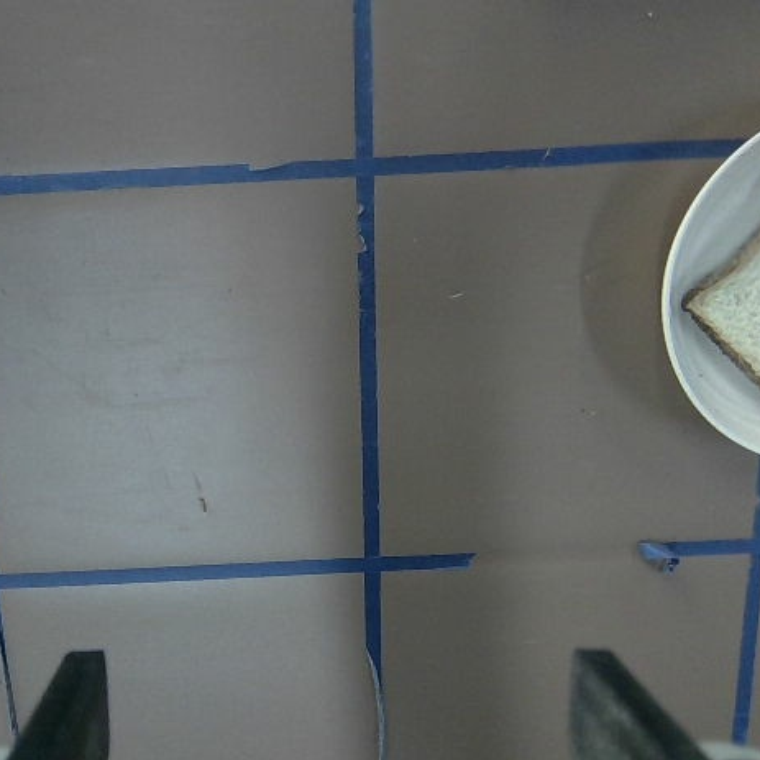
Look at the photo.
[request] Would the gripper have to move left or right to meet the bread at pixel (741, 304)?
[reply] It's right for the bread at pixel (741, 304).
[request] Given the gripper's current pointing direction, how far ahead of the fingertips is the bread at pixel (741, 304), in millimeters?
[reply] It's 271 mm.
